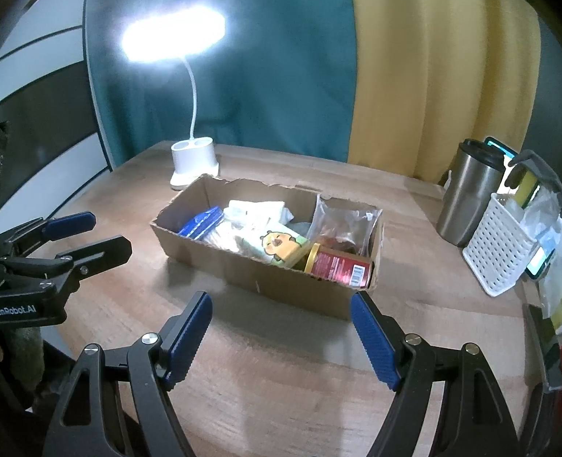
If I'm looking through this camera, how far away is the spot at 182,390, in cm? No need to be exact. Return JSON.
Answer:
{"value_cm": 16}
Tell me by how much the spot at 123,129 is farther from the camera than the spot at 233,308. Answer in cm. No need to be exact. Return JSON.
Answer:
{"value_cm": 29}
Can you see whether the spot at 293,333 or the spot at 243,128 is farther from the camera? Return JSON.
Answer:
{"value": "spot at 243,128"}
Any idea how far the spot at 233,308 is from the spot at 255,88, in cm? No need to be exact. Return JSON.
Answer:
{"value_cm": 46}
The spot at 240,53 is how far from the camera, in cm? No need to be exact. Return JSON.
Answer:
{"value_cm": 38}
